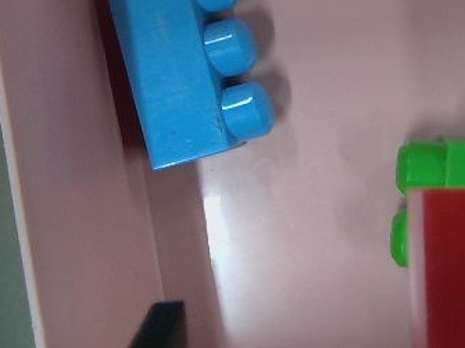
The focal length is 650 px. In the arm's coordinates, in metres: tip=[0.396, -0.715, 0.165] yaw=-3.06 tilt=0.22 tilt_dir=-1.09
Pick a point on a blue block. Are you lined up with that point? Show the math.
Blue block: pixel (183, 53)
Going straight down, the gripper lands at: (375, 229)
Error right in the picture ≈ -0.085 m
Error up in the picture ≈ 0.085 m
Picture right, in the arm's axes = (cos(yaw), sin(yaw)) = (cos(-3.06), sin(-3.06)) = (-0.997, -0.082)
Picture up, in the arm's axes = (-sin(yaw), cos(yaw)) = (0.082, -0.997)
Move = error right · picture right + error up · picture up = -0.085 · (-0.997, -0.082) + 0.085 · (0.082, -0.997) = (0.092, -0.078) m
New position = tip + move = (0.396, -0.715) + (0.092, -0.078) = (0.488, -0.793) m
Length of the move = √(0.092² + (-0.078)²) = 0.121 m
Lined up (within 0.02 m)? 0.121 ≥ 0.02, so no
